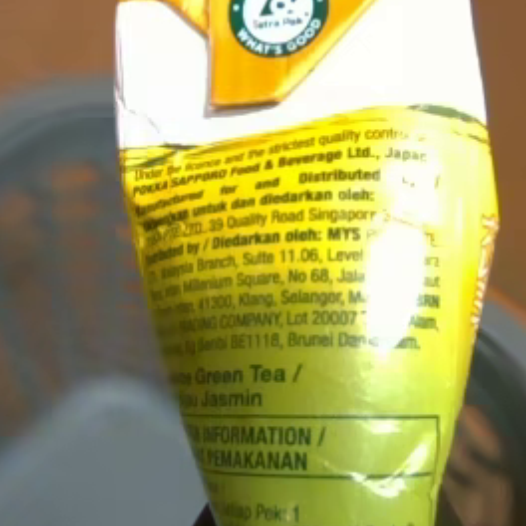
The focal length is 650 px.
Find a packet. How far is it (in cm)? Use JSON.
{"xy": [303, 134], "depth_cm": 6.1}
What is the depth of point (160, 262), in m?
0.07
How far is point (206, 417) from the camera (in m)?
0.06
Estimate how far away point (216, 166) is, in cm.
6.3
